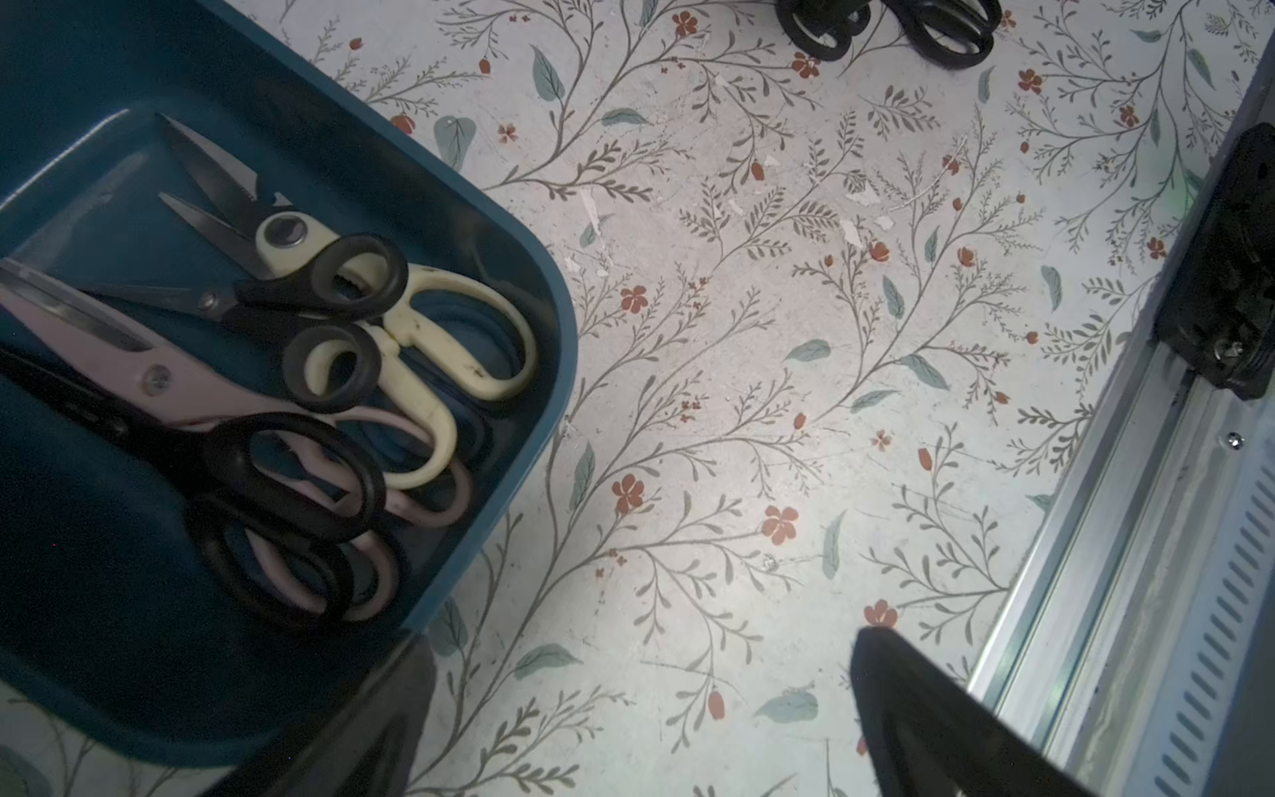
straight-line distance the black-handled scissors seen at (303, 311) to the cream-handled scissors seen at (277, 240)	39 mm
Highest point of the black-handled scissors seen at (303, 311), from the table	37 mm
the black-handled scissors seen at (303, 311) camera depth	164 mm
